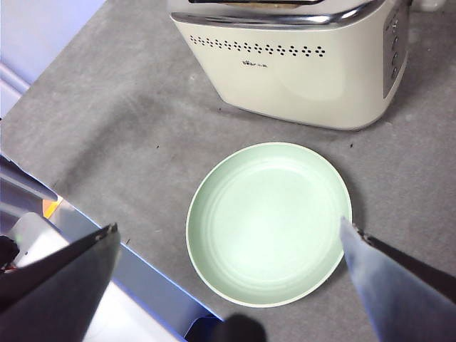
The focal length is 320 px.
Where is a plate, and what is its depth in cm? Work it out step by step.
Location: (270, 221)
Edges: (246, 306), (288, 143)
Size in the image = sqrt((288 - 246)^2 + (306 - 143)^2) = 168 px
Actual size ≈ 20.2 cm
Distance from the camera = focal length * actual size / size in the image = 320 * 20.2 / 168 = 38.5 cm
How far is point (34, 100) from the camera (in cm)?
75.3
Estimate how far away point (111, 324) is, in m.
0.41
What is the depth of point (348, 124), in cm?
38.6
